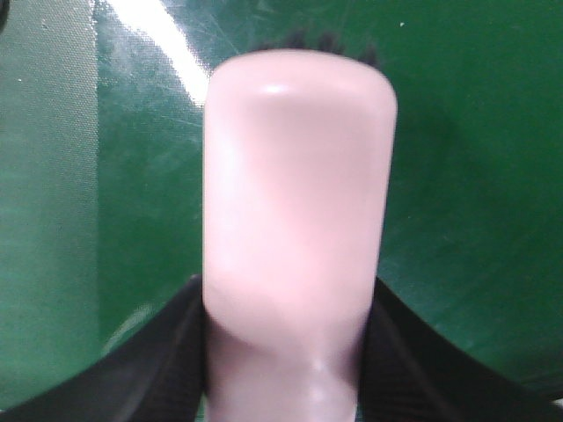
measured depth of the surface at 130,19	20.7cm
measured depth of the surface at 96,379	8.1cm
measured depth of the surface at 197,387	10.0cm
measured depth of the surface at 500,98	20.4cm
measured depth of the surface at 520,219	22.0cm
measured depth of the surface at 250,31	20.5cm
